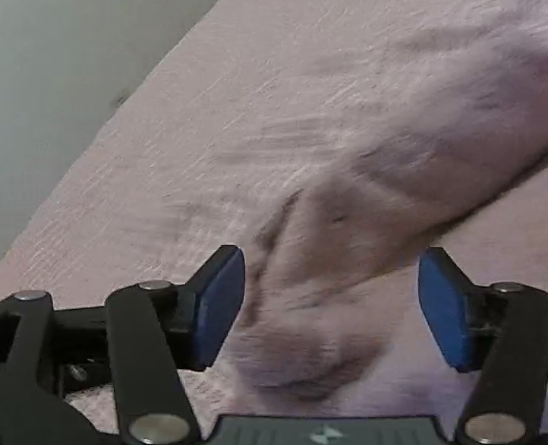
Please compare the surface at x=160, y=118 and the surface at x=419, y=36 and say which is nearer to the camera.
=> surface at x=419, y=36
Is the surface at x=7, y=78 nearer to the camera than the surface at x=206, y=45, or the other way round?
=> surface at x=206, y=45
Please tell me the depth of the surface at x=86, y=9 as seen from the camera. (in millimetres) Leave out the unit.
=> 1738
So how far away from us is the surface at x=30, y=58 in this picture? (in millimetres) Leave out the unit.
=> 1643
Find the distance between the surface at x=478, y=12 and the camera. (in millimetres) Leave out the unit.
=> 409
